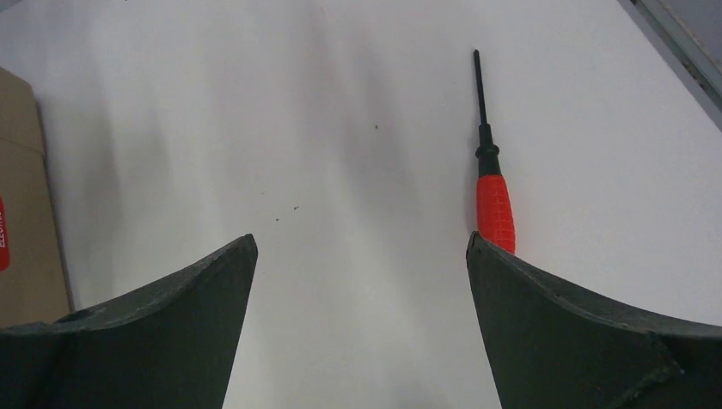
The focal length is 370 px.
The image puts pixel (303, 21) at a depth of 34.6 centimeters.
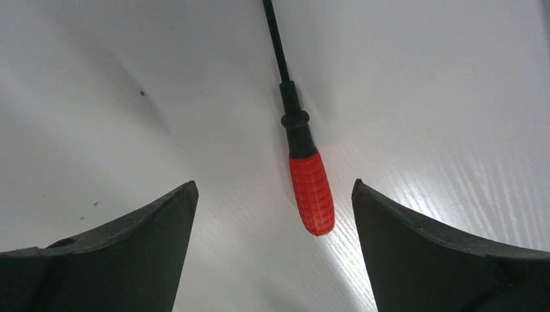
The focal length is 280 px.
The image puts pixel (451, 194) at a depth of 19.4 centimeters.
